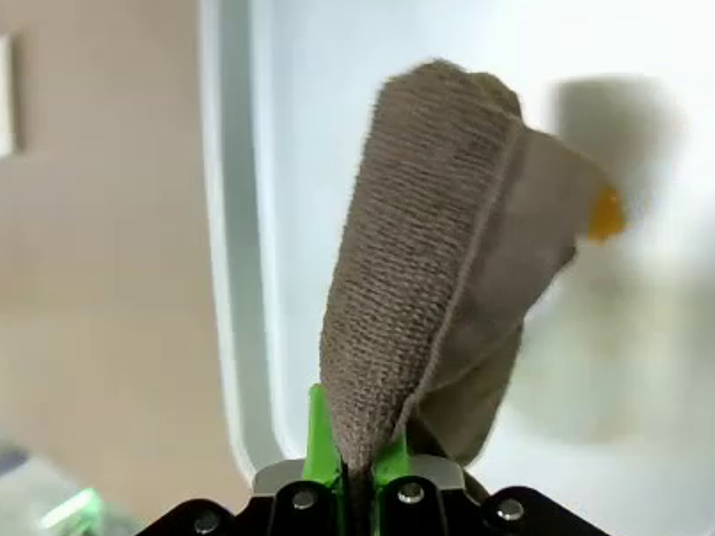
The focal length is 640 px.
Which has the larger distance to the camera, the spot at pixel 121,54 or the spot at pixel 227,128? Answer in JSON.
=> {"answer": "spot at pixel 121,54"}
Camera-to-spot at pixel 272,153 range, in cm? Answer in JSON.
=> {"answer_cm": 36.0}
Distance of the spot at pixel 671,66 from the lens, in cm? Answer in JSON.
=> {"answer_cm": 23.6}
depth from camera for the spot at pixel 421,258
(in cm) Answer in JSON.
=> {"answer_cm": 11.2}
Along the viewing direction, how far away is the spot at pixel 132,167, in cm? Answer in JSON.
=> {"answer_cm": 43.9}
What's the depth to the spot at pixel 141,18, in cm? Answer in JSON.
=> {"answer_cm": 40.6}
Using depth, how far is the spot at pixel 132,167 from the spot at pixel 227,128, in cm? Answer in JSON.
=> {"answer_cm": 12.5}
